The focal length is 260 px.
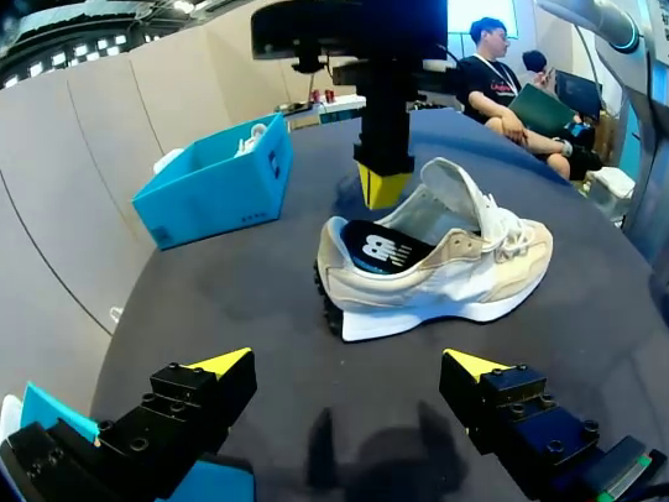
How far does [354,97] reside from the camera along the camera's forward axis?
1.749 m

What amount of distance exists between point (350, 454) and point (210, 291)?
0.305 meters

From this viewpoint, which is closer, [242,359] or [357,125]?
[242,359]

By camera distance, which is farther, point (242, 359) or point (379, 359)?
point (379, 359)

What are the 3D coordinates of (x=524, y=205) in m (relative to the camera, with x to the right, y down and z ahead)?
(0.337, -0.082, 0.371)

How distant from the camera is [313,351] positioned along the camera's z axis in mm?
267

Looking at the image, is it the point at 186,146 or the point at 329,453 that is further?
the point at 186,146

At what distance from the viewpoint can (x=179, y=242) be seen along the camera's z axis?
0.494 meters

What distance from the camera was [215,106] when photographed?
6.974 ft

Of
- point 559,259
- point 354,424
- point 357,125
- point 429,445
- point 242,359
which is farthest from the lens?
point 357,125

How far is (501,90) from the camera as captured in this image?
1.037 meters

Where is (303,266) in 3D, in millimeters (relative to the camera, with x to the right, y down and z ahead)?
(-44, 22, 372)

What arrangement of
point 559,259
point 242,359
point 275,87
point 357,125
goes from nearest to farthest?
point 242,359 < point 559,259 < point 357,125 < point 275,87

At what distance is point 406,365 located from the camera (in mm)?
234

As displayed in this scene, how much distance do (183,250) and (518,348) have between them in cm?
58.5

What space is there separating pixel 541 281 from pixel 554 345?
9.5 cm

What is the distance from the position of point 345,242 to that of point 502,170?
1.542 ft

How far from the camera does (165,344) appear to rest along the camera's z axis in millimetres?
308

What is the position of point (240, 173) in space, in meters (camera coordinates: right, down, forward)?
(-0.160, -0.131, 0.412)

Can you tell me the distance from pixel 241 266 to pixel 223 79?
2537mm

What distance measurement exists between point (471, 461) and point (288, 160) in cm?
70.2

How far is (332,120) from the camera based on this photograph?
5.641ft

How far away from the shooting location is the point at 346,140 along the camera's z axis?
75.3cm
